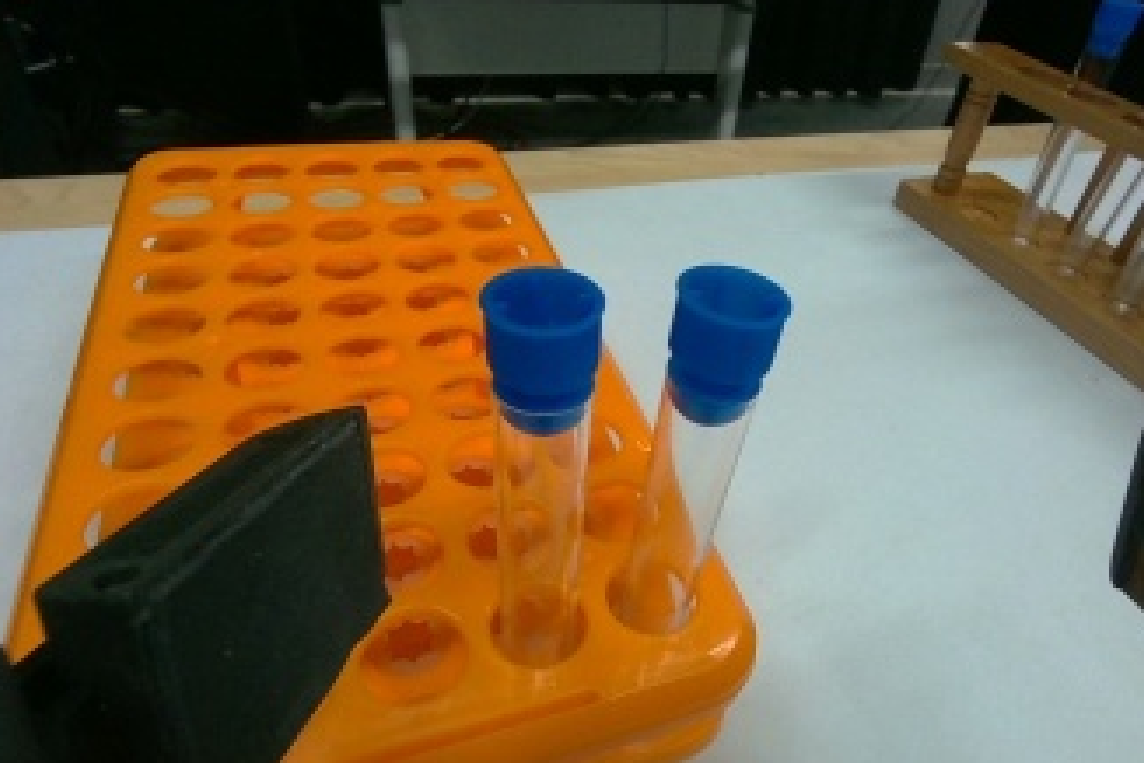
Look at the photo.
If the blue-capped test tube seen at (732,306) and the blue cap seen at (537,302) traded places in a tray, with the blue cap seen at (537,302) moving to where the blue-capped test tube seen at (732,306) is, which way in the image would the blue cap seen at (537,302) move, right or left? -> right
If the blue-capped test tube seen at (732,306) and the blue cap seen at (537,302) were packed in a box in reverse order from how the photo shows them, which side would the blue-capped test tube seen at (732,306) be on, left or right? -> left
